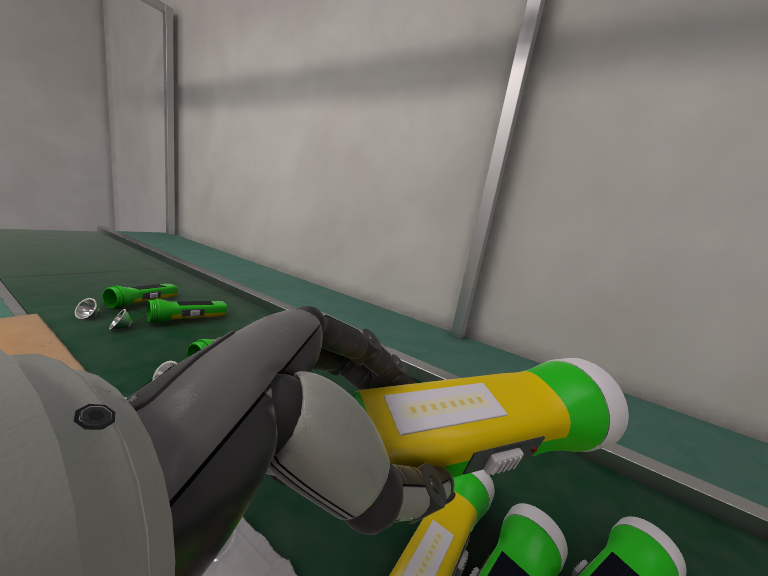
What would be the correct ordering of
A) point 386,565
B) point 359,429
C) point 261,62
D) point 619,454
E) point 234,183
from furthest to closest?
point 234,183 > point 261,62 > point 619,454 > point 386,565 > point 359,429

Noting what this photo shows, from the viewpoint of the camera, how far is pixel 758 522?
34.3 centimetres

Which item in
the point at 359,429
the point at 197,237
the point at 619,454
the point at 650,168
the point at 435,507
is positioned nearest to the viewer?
the point at 359,429

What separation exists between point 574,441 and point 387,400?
0.103 m

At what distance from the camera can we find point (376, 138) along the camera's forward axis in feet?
2.976

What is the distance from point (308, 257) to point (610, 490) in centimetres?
100.6

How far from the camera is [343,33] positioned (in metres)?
0.925

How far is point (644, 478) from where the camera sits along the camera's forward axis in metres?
0.395

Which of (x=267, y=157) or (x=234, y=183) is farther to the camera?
(x=234, y=183)

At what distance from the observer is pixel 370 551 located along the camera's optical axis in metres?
0.264

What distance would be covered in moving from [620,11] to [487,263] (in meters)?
0.549

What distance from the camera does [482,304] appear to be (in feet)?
2.614

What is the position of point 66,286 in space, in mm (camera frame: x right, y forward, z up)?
(-757, 716, 4)

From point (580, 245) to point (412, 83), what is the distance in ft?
2.006

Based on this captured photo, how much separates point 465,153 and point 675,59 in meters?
0.402

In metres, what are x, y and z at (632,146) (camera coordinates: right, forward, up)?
(0.497, 0.600, 0.283)

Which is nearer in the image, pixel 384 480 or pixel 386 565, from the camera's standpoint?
pixel 384 480

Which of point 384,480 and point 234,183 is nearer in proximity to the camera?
point 384,480

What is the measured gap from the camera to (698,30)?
53.4 centimetres

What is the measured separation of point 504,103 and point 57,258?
1318mm

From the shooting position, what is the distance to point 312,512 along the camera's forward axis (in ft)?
0.948

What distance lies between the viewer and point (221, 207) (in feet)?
4.534

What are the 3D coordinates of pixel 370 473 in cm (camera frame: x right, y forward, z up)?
(-0.3, 7.7, -4.7)
